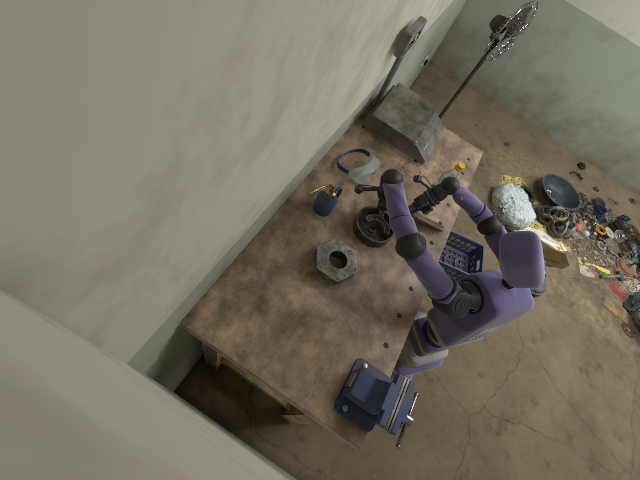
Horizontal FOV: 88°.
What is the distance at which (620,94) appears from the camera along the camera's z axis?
10.173 feet

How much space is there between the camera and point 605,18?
9.188ft

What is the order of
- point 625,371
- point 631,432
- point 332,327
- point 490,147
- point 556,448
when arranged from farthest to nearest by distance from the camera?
point 490,147 > point 625,371 > point 631,432 > point 556,448 > point 332,327

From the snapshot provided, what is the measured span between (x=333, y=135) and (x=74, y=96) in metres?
1.12

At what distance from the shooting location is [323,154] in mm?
1362

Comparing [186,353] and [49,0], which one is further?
[186,353]

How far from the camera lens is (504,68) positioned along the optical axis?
3415 mm

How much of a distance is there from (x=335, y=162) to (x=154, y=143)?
105.8 centimetres

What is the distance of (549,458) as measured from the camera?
1962 mm

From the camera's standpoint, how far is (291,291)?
3.503ft

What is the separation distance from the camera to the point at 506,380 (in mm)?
2123

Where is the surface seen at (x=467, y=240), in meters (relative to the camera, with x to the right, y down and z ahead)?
(1.071, 0.004, 2.385)

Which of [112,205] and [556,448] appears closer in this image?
[112,205]

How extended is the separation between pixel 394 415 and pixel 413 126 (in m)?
1.17

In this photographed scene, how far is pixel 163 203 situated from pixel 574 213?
145.87 inches

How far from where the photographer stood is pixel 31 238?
1.006ft

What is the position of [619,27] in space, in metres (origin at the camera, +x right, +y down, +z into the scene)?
(2.551, -1.810, 2.797)

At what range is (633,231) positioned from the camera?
3.13 m

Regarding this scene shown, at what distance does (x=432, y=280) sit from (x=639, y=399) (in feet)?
8.58

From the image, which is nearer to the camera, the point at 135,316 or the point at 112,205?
the point at 112,205

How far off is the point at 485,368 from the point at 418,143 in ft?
5.11

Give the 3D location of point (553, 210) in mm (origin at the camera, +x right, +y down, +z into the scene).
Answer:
(2131, -269, 2996)

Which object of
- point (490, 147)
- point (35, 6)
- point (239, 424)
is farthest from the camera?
point (490, 147)
